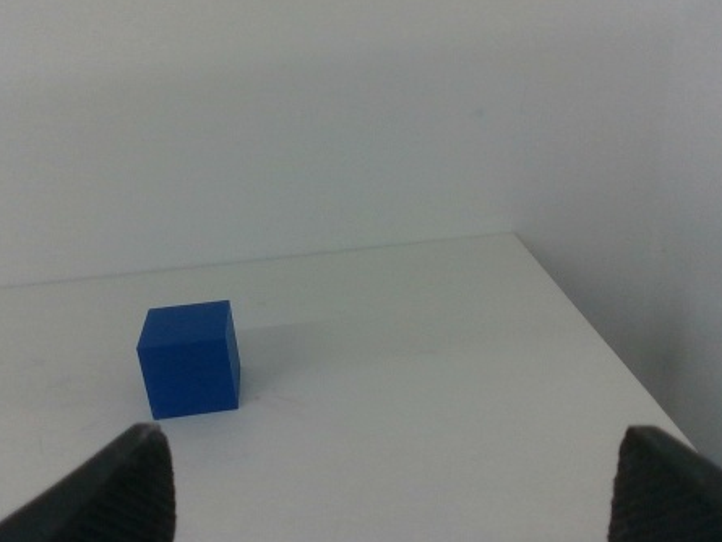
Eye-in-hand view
Input: Which object lies further away from the lens, the blue cube located at (189, 359) or point (236, 166)?
Output: Point (236, 166).
Input: From point (287, 78), how far is the blue cube located at (189, 359)? [cm]
Output: 27.6 cm.
Input: Say the depth of point (287, 78). [cm]
Output: 60.4 cm.
